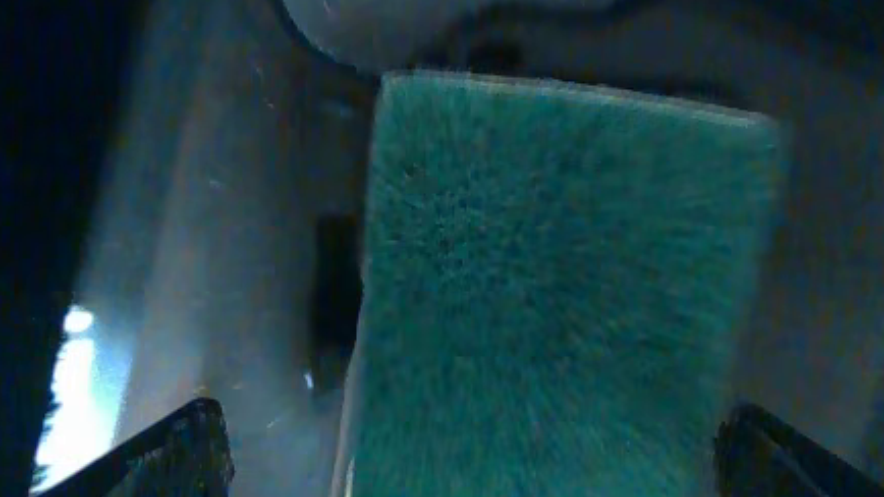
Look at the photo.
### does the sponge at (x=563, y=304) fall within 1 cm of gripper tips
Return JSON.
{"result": false}

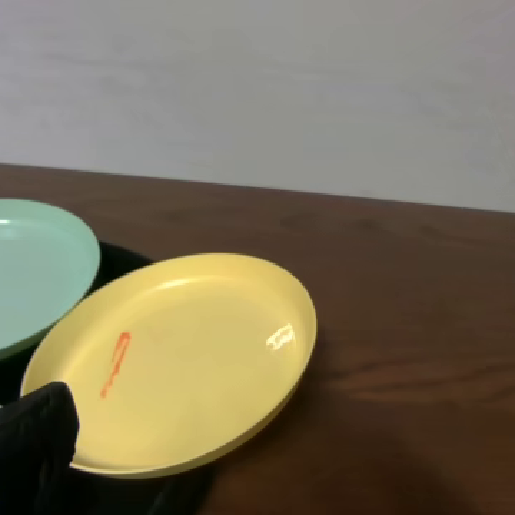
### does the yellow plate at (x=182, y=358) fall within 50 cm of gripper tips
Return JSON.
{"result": true}

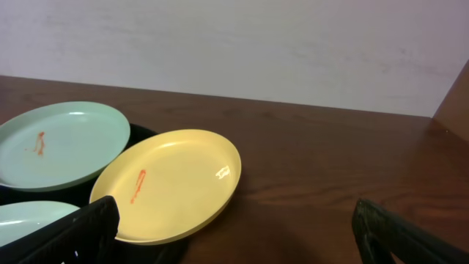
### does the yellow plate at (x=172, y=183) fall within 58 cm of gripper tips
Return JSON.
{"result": true}

